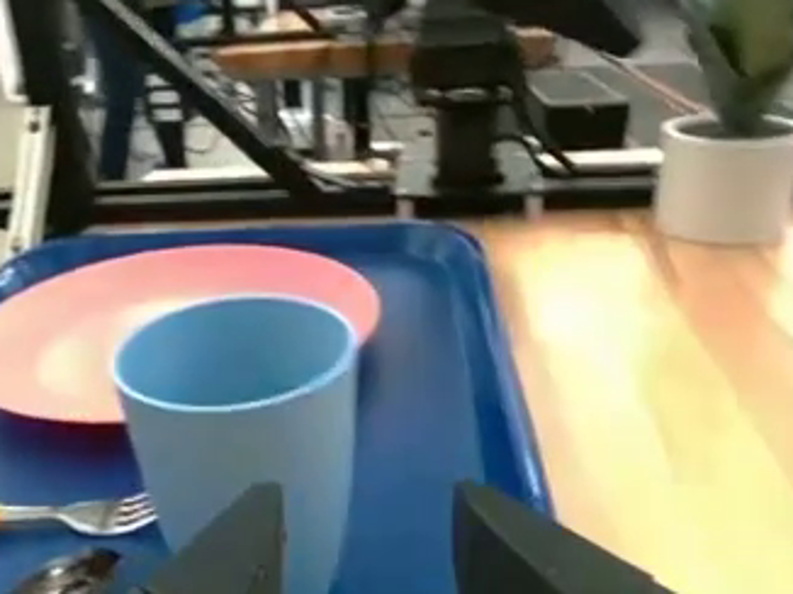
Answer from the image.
Operator: Say whether the plate at (35, 354) is left of the gripper.
Robot: Yes.
Operator: What's the distance from my viewpoint to the cup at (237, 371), in inches?
Robot: 11.5
Operator: Work out how far left or right the cup is from the claw. In inches, please.
Robot: left 1.5
Operator: How far past the fingertips, in the pointing direction, is the plate at (35, 354), in inches?
Robot: 14.3
